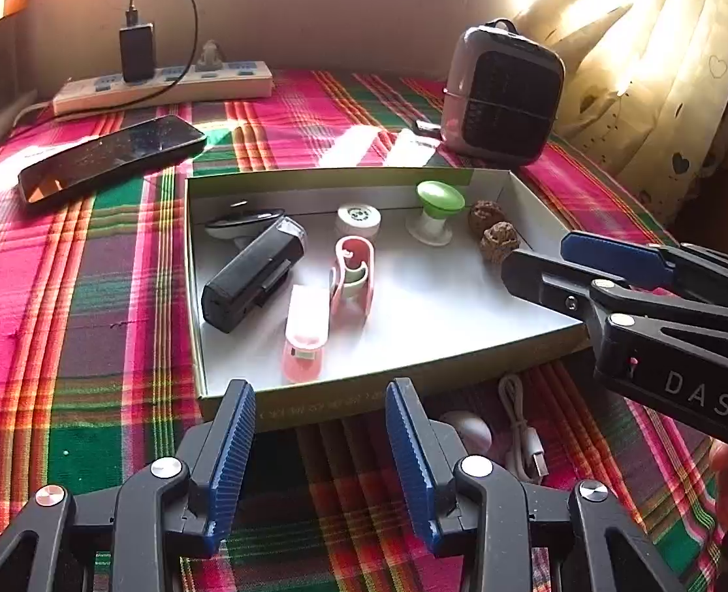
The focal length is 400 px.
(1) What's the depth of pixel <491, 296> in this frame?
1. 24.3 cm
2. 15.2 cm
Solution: 1
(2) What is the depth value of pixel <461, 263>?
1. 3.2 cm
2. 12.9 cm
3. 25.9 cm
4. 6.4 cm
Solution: 3
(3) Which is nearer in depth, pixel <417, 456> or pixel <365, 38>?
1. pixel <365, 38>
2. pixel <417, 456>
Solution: 2
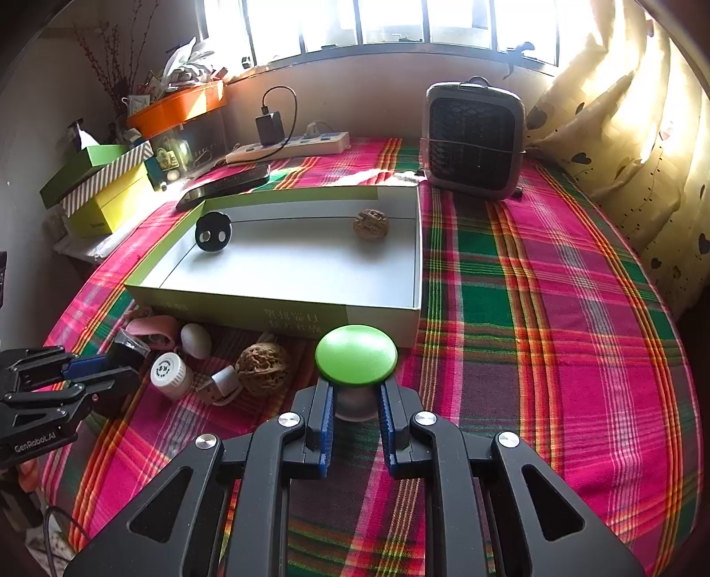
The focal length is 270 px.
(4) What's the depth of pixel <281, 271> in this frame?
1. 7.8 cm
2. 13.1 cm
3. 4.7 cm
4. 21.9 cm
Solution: 4
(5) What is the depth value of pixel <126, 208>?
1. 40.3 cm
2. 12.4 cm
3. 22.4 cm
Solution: 1
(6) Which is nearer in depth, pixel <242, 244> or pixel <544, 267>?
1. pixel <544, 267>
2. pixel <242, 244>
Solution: 1
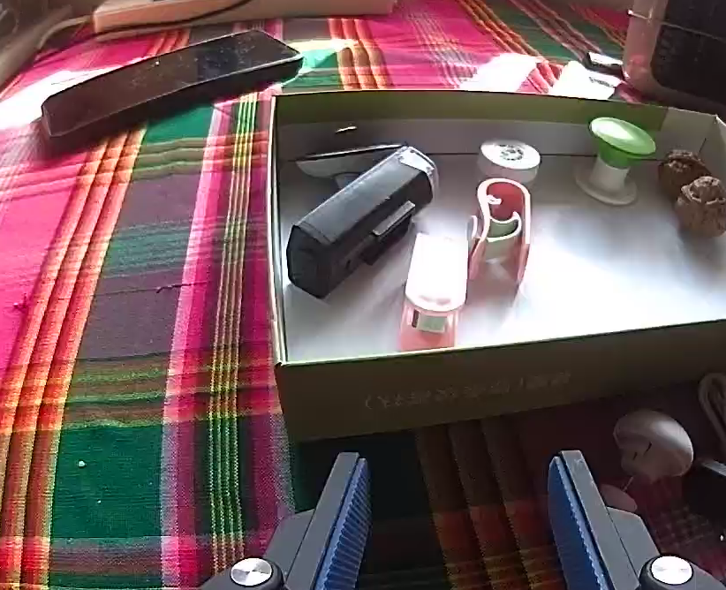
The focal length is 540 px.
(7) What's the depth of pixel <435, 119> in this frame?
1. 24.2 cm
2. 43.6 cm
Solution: 1
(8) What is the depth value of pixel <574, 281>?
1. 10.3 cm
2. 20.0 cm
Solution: 2
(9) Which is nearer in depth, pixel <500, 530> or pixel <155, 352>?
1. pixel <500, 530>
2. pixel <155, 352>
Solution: 1
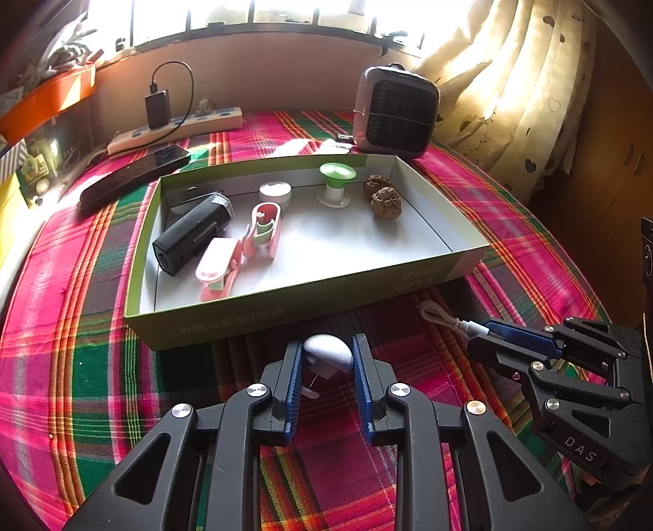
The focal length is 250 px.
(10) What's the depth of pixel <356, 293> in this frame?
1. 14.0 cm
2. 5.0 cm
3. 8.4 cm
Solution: 1
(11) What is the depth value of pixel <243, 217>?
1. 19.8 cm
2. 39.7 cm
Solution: 1
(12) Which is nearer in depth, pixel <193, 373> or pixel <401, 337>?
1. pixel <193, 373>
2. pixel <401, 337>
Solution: 1
